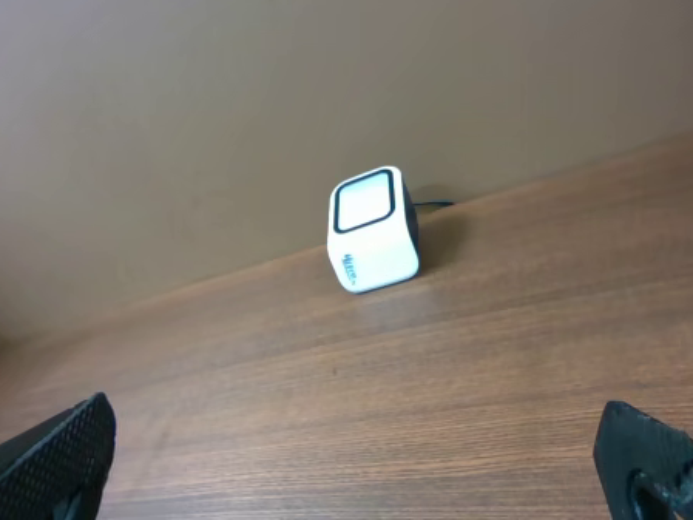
<question>How far should the end effector advance along its axis to be level with the scanner? Measure in mm. Answer in JSON.</question>
<answer>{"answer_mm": 396}</answer>
<question>What direction, left or right, puts the gripper in line with the scanner? Answer in JSON.</question>
<answer>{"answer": "right"}</answer>
